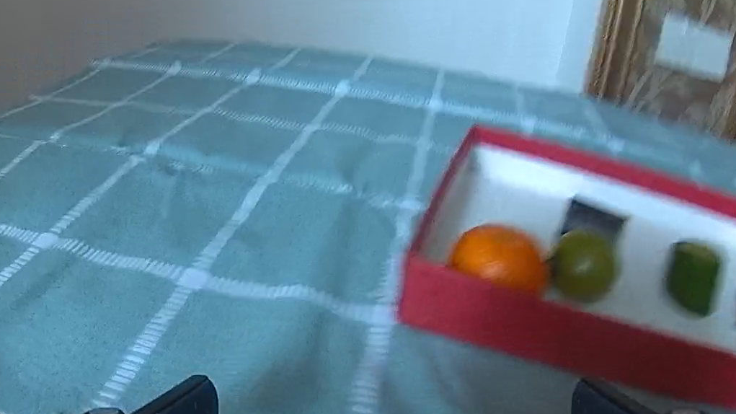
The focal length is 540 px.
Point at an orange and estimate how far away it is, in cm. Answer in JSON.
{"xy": [504, 257], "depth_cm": 21.4}
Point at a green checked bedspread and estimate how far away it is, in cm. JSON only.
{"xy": [187, 208], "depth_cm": 27.7}
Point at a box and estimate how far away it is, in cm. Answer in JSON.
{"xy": [636, 338], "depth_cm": 18.9}
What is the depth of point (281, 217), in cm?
28.2
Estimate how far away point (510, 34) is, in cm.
84.3
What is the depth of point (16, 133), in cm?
33.2
